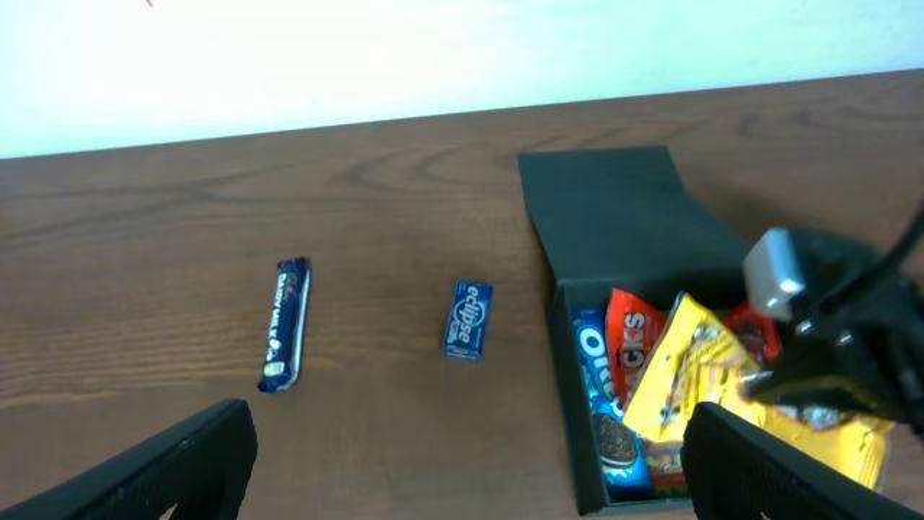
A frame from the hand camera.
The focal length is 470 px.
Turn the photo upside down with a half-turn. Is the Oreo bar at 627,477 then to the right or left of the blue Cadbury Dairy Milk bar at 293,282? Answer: left
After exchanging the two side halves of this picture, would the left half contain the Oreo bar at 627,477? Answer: yes
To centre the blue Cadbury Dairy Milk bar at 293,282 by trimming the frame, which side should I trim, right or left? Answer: right
